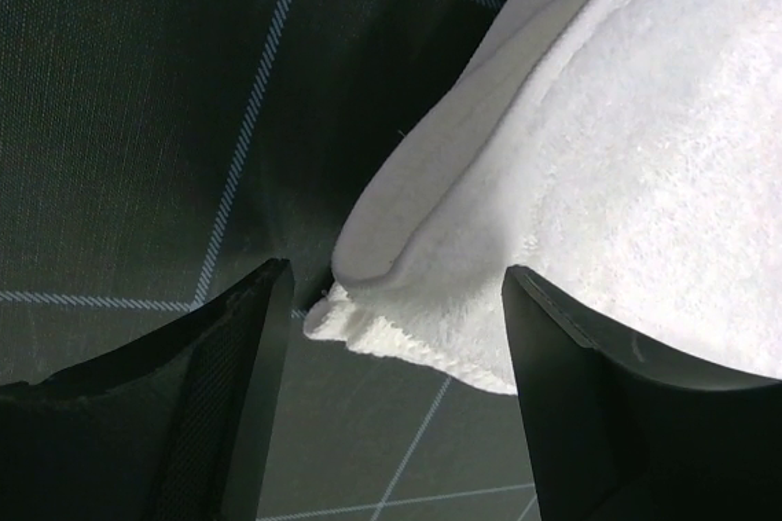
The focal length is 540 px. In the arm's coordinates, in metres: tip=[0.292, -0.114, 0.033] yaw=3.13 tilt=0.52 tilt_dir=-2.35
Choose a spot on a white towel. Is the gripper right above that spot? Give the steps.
White towel: pixel (648, 150)
Going straight down, the gripper lands at: (397, 277)
Error right in the image: about 0.083 m
Error up in the image: about 0.025 m
Image right, in the arm's axes = (cos(yaw), sin(yaw)) = (cos(3.13), sin(3.13)) = (-1.000, 0.012)
Image up, in the arm's axes = (-sin(yaw), cos(yaw)) = (-0.012, -1.000)
Move = error right * image right + error up * image up = 0.083 * (-1.000, 0.012) + 0.025 * (-0.012, -1.000) = (-0.083, -0.024) m
New position = tip + move = (0.292, -0.114) + (-0.083, -0.024) = (0.209, -0.138) m
Length of the move = sqrt((-0.083)^2 + (-0.024)^2) = 0.086 m
Lined up (within 0.02 m)? 0.086 >= 0.02, so no
